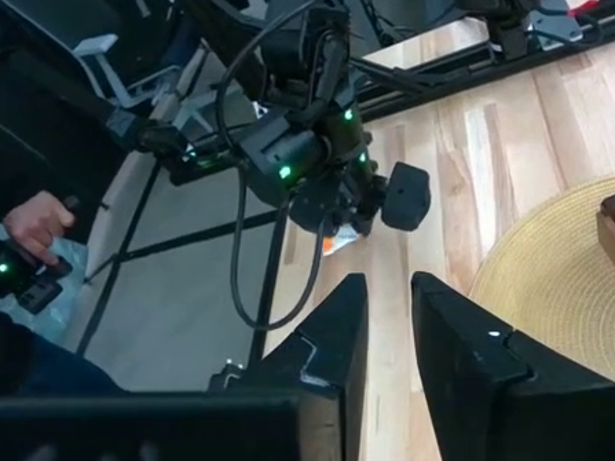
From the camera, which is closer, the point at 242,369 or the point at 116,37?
the point at 242,369

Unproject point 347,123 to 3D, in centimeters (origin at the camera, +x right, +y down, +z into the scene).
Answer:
(3.8, -10.1, 41.9)

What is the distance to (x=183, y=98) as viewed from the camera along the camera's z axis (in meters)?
2.870

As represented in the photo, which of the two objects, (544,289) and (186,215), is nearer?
(544,289)

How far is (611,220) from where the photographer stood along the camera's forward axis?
367 millimetres

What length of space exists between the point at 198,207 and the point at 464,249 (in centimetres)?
208.3

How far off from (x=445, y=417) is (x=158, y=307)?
216.5 cm

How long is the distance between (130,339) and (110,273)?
540 mm

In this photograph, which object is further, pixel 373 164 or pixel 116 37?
pixel 116 37

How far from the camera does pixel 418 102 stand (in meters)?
0.661

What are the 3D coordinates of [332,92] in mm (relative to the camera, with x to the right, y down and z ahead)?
(22, -119, 385)

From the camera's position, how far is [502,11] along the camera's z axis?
531 mm

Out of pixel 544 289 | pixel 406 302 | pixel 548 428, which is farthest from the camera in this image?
pixel 406 302

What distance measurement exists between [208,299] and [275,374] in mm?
1969

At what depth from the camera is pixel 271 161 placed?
383 mm

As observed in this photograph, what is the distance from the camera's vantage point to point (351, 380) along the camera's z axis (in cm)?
6.6

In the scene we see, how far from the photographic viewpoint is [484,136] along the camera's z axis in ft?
1.848

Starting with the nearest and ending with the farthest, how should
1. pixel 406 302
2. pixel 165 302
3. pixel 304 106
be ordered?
1. pixel 304 106
2. pixel 406 302
3. pixel 165 302

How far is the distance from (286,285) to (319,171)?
7.93 inches

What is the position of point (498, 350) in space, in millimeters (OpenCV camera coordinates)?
(29, 18, 65)

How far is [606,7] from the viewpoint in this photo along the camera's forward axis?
1.799 feet

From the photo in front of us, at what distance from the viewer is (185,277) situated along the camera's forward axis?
2138 mm

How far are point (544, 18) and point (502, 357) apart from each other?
675 mm
